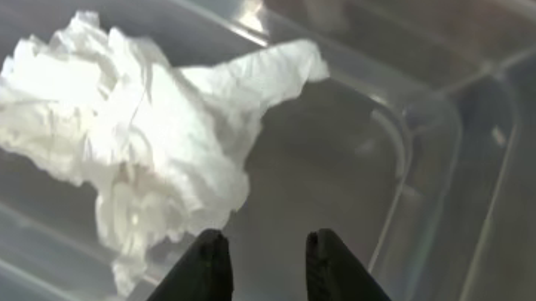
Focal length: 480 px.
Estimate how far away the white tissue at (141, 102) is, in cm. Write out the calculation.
True size ~ 9.7 cm
Opposite edges: (60, 31), (247, 194)
Apparent size = sqrt((247 - 60)**2 + (194 - 31)**2) = 248 px
Distance = focal length * true size / apparent size = 480 * 9.7 / 248 = 18.8 cm
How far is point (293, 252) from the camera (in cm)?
20.5
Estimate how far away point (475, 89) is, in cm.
18.4
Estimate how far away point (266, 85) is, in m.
0.189
